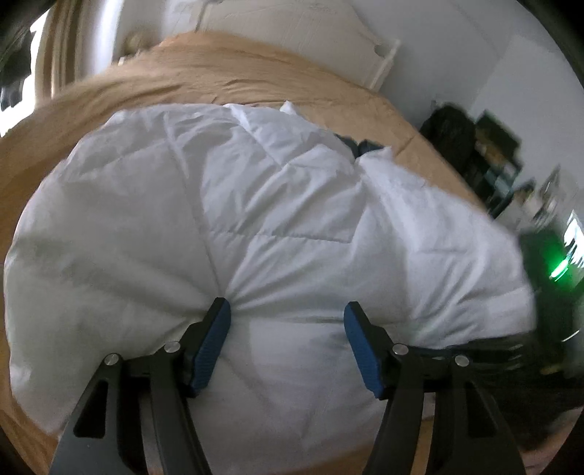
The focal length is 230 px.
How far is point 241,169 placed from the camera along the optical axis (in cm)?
15.0

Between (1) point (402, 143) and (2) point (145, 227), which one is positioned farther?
(1) point (402, 143)

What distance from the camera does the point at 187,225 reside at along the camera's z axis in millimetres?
120

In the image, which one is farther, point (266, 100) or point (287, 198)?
point (266, 100)

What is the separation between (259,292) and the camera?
0.381 ft

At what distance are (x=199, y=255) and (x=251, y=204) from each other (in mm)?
45

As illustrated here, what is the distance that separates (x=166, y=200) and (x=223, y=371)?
0.102m

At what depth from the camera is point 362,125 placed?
59.8 centimetres

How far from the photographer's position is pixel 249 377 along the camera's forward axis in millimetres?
91

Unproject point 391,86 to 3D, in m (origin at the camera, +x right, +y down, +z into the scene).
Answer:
(0.917, -1.384, 1.466)

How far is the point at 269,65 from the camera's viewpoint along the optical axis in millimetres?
824

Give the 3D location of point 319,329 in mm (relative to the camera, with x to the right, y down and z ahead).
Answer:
(17, 46, 113)

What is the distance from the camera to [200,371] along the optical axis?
67 millimetres

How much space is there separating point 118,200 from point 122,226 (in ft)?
0.068

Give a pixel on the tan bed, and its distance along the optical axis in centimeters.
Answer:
[255, 84], 54.1 centimeters

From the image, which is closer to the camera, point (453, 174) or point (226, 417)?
point (226, 417)

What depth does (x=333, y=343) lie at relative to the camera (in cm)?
11.0

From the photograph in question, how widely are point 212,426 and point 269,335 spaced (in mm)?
55
